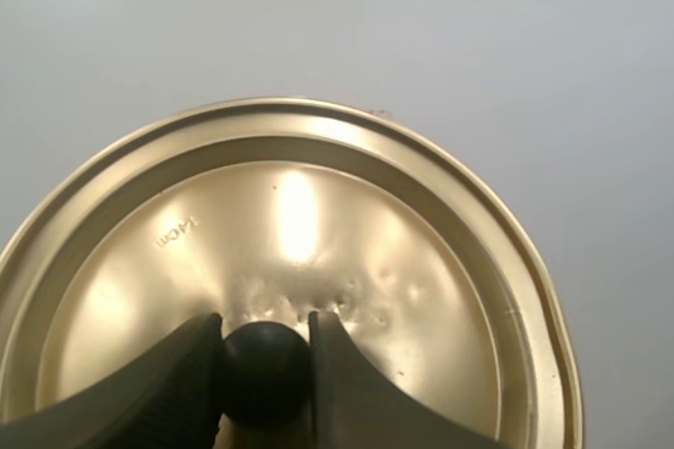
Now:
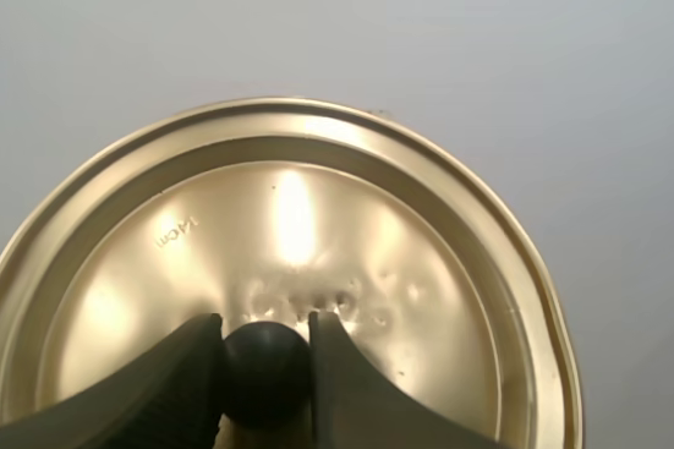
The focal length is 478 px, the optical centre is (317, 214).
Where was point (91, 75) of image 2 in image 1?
[124, 110]
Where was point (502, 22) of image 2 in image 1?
[516, 65]
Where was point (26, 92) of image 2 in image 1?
[63, 125]
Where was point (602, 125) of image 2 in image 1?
[615, 164]
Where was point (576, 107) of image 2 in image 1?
[590, 146]
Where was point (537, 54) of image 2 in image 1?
[551, 95]
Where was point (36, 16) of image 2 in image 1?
[76, 55]
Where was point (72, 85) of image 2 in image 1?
[107, 119]
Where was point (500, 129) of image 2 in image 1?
[515, 167]
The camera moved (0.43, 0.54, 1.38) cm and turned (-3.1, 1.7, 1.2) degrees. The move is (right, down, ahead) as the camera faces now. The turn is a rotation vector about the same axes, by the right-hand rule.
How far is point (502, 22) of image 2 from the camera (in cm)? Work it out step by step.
Match in image 1: (516, 65)
Lens distortion: small
Corrected for the turn = (516, 65) rotated by (3.1, -1.7, -1.2) degrees = (500, 34)
Shift in y = 34 − 22 = 12 px
Pixels from centre = 34 − 214 = -180 px
Depth = (focal length × move down − pixels from centre × move ahead) / shift = (478 × 0.54 − (-180) × 1.38) / 12 = (258.12 − (-248.4)) / 12 = 506.52 / 12 = 42.2 cm
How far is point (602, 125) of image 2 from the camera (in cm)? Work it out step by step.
Match in image 1: (615, 164)
Lens distortion: small
Corrected for the turn = (615, 164) rotated by (3.1, -1.7, -1.2) degrees = (596, 133)
Shift in y = 133 − 125 = 8 px, too small to triangulate
Estimated depth ≈ 41.4 cm
